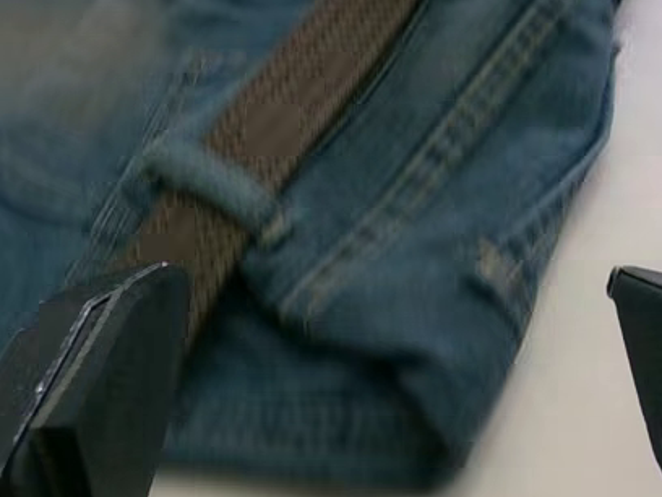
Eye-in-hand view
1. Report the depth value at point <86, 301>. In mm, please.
Point <86, 301> is at a depth of 75 mm.
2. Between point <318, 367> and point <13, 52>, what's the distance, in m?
Between point <318, 367> and point <13, 52>, the distance is 0.204 m.
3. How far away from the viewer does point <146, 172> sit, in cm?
The camera is separated from point <146, 172> by 20.4 cm.
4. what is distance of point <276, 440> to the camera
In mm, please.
In this image, the depth of point <276, 440> is roughly 157 mm.
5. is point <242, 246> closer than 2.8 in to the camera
no
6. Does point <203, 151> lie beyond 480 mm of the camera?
no
